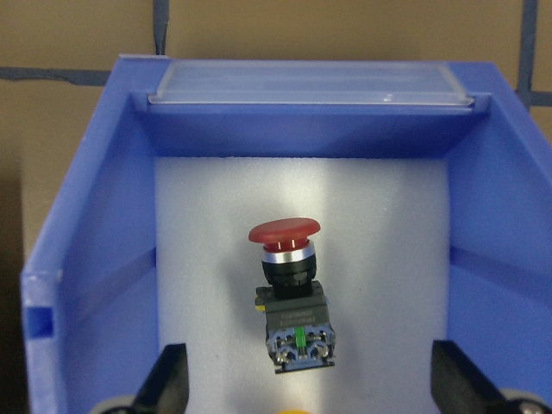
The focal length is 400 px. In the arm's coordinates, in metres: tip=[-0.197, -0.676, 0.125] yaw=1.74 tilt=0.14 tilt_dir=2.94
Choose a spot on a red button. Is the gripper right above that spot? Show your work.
Red button: at (285, 235)
Spot straight below the gripper: (296, 321)
Offset right in the image: about -0.006 m
Offset up in the image: about 0.045 m
Image right, in the arm's axes = (cos(yaw), sin(yaw)) = (cos(1.74), sin(1.74)) = (-0.168, 0.986)
Image up, in the arm's axes = (-sin(yaw), cos(yaw)) = (-0.986, -0.168)
Move = offset right * image right + offset up * image up = -0.006 * (-0.168, 0.986) + 0.045 * (-0.986, -0.168) = (-0.043, -0.013) m
Goal = tip + move = (-0.197, -0.676) + (-0.043, -0.013) = (-0.240, -0.689) m
Length of the move = sqrt((-0.043)^2 + (-0.013)^2) = 0.045 m
Lined up (within 0.02 m)? 0.045 >= 0.02, so no
